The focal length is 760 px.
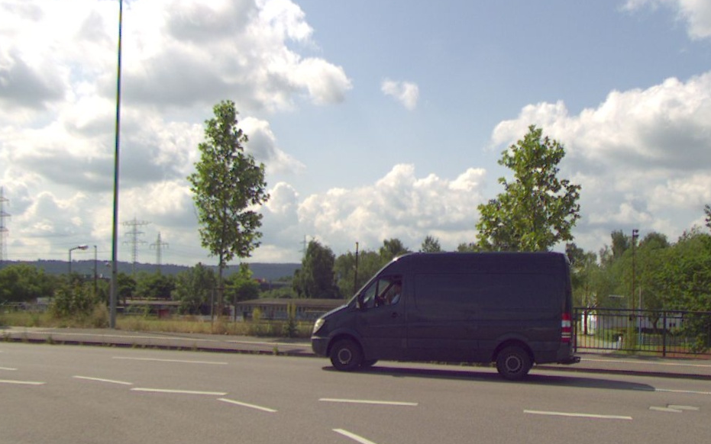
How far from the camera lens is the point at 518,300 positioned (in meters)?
15.5

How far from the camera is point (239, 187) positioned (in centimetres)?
2639

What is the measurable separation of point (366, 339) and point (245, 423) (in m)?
8.10

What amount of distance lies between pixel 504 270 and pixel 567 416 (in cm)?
589

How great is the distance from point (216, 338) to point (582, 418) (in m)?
15.7

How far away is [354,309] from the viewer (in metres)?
16.4

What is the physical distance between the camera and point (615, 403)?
11.7 meters

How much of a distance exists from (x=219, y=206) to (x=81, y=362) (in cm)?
1150

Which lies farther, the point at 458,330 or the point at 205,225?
the point at 205,225

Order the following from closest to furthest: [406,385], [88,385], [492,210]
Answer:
[88,385] < [406,385] < [492,210]

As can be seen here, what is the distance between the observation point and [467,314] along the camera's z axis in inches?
620

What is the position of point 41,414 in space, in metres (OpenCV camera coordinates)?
(-3.68, 2.19, 8.82)

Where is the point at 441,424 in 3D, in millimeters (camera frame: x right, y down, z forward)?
(1054, 2368, 9002)

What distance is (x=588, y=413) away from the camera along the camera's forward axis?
34.2 ft

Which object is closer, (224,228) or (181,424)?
(181,424)

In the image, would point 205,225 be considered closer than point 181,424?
No

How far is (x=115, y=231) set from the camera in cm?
2714

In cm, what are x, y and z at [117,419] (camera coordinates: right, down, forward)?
(-277, 223, 875)

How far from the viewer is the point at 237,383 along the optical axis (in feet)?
42.6

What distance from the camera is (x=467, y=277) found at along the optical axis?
15.9 metres

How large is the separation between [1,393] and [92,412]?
2409 mm

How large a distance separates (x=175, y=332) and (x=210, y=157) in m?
6.07

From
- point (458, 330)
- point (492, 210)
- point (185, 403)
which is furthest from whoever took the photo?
point (492, 210)
